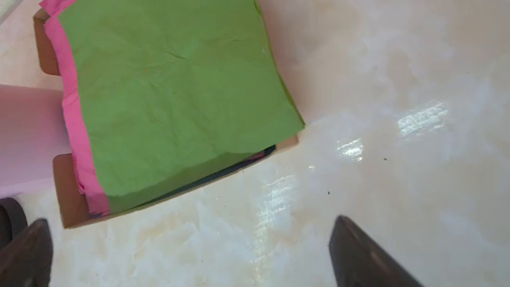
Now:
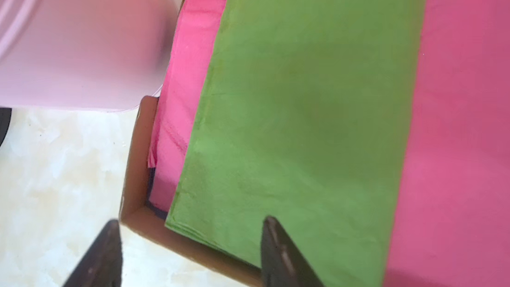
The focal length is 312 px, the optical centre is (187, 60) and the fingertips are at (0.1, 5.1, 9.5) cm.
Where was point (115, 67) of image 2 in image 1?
[30, 148]
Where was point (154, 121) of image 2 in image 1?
[73, 167]
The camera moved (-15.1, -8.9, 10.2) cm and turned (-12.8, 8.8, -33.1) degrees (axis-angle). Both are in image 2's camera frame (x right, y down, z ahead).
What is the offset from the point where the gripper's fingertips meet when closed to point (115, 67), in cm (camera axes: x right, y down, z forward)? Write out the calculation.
Match in image 1: (30, 148)
Lens distortion: small
Corrected for the turn = (30, 148) rotated by (12.8, -8.8, 33.1) degrees = (-38, -38)
Shift in x = -38 − 115 = -153 px
Pixels from centre = -38 − 187 = -225 px
Depth = (focal length × move right − pixels from centre × move ahead) ÷ shift = (312 × (-15.1) − (-225) × 10.2) ÷ (-153) = (-4711.2 − (-2295)) ÷ (-153) = -2416.2 ÷ (-153) = 15.8 cm
Right of the camera = (x − centre x) × depth ÷ focal length = (115 − 187) × 15.8 ÷ 312 = -3.6 cm
Down from the camera = (y − centre y) × depth ÷ focal length = (67 − 60) × 15.8 ÷ 312 = 0.4 cm
Offset = (right, down, depth) − fingertips = (-3.6, 0.4, 15.8) − (0.1, 5.1, 9.5) = (-3.7, -4.7, 6.3) cm
Would the fingertips close on that exact spot? no
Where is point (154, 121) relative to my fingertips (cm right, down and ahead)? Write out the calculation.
Match in image 1: (73, 167)
Lens distortion: small
Corrected for the turn = (73, 167) rotated by (12.8, -8.8, 33.1) degrees = (-2, 6)
Shift in x = -2 − 154 = -156 px
Pixels from centre = -2 − 187 = -189 px
Depth = (focal length × move right − pixels from centre × move ahead) ÷ shift = (312 × (-15.1) − (-189) × 10.2) ÷ (-156) = (-4711.2 − (-1927.8)) ÷ (-156) = -2783.4 ÷ (-156) = 17.8 cm
Right of the camera ≈ -1.9 cm
Down from the camera ≈ 3.3 cm
Offset = (right, down, depth) − fingertips = (-1.9, 3.3, 17.8) − (0.1, 5.1, 9.5) = (-2.0, -1.8, 8.3) cm
Would the fingertips close on that exact spot? no
